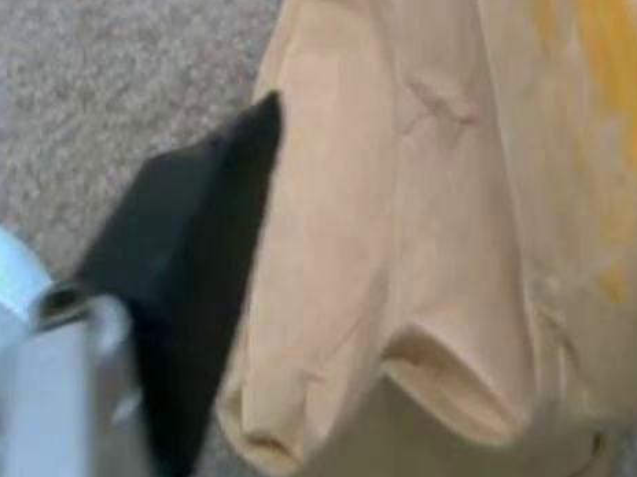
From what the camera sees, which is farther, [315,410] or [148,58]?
[148,58]

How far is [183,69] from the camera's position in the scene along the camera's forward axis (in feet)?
0.675

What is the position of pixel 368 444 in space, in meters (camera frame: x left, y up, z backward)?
(-0.009, -0.027, -0.124)

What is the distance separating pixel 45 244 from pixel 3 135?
0.092 ft

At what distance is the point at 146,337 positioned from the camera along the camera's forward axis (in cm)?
8.2

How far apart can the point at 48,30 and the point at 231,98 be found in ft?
0.187

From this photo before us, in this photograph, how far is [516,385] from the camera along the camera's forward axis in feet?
0.331

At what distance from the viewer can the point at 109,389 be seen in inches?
3.04

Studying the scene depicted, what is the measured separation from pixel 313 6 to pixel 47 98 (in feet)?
0.284

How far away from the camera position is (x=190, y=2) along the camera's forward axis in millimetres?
209

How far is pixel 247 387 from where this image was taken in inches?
5.57

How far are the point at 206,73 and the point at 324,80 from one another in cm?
5.9

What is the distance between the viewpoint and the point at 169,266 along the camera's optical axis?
8.5 centimetres

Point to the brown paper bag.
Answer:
(504, 96)

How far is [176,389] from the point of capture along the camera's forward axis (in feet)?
0.279

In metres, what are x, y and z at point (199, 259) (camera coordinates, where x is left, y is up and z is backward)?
(0.015, -0.002, -0.092)

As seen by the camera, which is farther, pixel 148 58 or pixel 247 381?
pixel 148 58
